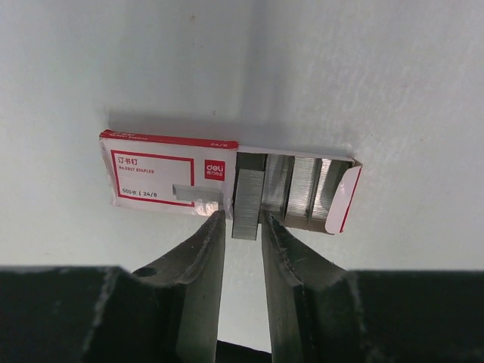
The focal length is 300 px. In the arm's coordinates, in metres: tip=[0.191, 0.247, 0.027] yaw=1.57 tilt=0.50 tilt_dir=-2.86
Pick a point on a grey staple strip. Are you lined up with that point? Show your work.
Grey staple strip: pixel (251, 179)
Going straight down, the gripper lands at: (244, 211)
Gap right in the image ≈ 0.003 m
Gap up in the image ≈ 0.019 m
Image right, in the arm's axes = (cos(yaw), sin(yaw)) = (cos(1.57), sin(1.57)) = (0.001, 1.000)
Image up, in the arm's axes = (-sin(yaw), cos(yaw)) = (-1.000, 0.001)
Move = gap right * image right + gap up * image up = 0.003 * (0.001, 1.000) + 0.019 * (-1.000, 0.001) = (-0.019, 0.003) m
New position = tip + move = (0.191, 0.247) + (-0.019, 0.003) = (0.172, 0.250) m
Distance to move = sqrt((-0.019)^2 + 0.003^2) = 0.019 m
Lined up (within 0.02 m)? 0.019 < 0.02, so yes
